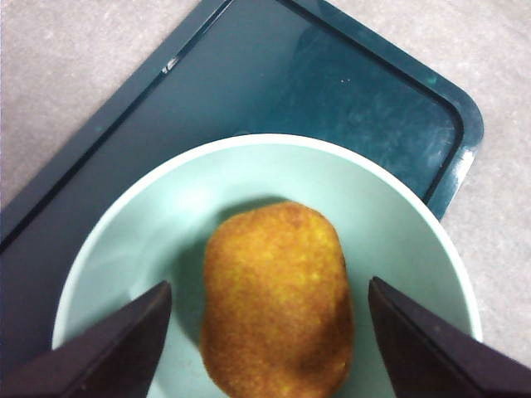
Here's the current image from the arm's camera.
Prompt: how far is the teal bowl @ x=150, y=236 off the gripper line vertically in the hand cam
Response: Up: 13 millimeters.

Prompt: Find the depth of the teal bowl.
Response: 132 millimeters.

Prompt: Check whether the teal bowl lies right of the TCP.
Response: No.

